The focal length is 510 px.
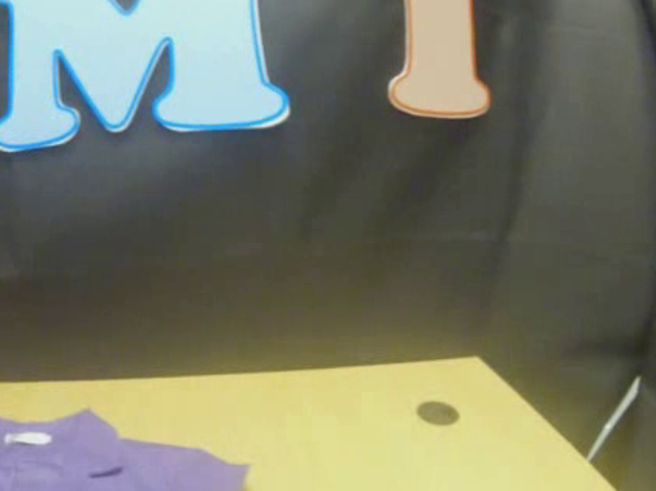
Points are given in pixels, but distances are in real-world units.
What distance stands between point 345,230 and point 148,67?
32.5 centimetres

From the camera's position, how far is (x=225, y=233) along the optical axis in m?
0.589

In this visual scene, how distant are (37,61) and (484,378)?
2.473ft

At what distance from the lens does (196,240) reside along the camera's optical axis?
0.583m

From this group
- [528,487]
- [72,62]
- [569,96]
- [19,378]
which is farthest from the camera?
[569,96]

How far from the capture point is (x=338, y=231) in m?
0.630

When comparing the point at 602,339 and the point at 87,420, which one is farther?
the point at 602,339

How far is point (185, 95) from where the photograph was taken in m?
0.527

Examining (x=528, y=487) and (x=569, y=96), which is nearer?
(x=528, y=487)

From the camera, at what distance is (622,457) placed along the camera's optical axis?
2.219 feet

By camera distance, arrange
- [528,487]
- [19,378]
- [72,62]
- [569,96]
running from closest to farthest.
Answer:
[528,487] → [72,62] → [19,378] → [569,96]

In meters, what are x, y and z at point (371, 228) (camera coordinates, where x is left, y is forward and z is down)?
(-0.056, 0.642, -0.026)

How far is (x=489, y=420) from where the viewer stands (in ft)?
1.840

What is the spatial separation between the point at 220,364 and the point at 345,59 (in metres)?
0.476

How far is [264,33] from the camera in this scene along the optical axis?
1.749 feet

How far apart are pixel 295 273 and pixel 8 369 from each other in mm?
426

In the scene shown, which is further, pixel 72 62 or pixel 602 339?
pixel 602 339

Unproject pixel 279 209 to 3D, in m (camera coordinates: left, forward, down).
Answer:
(0.056, 0.598, -0.049)

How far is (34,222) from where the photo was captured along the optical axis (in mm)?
527

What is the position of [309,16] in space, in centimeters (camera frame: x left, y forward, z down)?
(0.5, 54.2, -31.4)

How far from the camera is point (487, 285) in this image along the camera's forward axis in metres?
0.710

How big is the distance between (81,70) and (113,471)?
504mm

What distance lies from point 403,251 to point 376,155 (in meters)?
0.148
